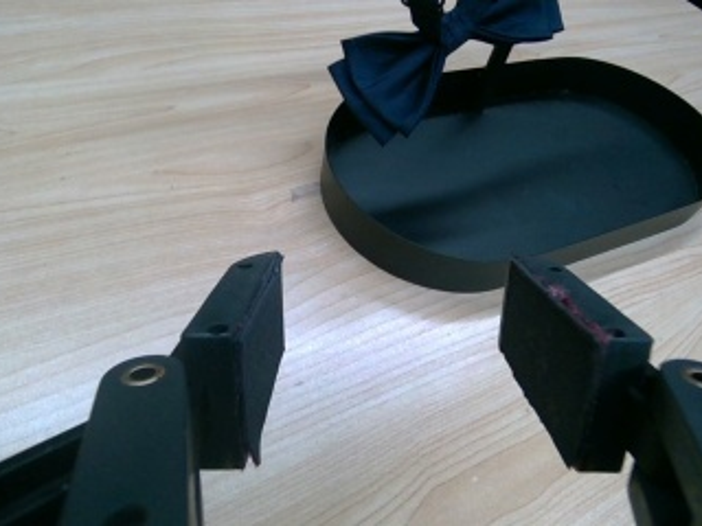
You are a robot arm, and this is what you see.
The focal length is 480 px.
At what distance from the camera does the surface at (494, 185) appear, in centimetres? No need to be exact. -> 31
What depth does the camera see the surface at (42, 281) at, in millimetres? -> 224
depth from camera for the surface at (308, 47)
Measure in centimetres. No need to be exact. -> 38
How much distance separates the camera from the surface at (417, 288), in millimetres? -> 257
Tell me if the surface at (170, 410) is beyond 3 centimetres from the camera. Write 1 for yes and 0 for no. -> 1
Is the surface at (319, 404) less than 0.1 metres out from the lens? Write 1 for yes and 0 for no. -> 0
